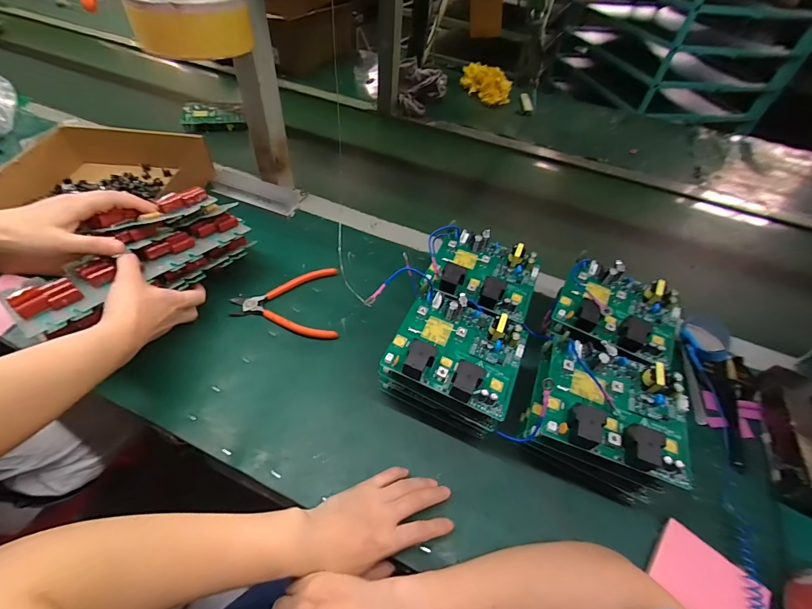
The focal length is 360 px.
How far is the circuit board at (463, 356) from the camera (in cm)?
38.2
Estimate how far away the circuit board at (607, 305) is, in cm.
44.0
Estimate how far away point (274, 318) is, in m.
0.492
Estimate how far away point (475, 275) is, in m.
0.440
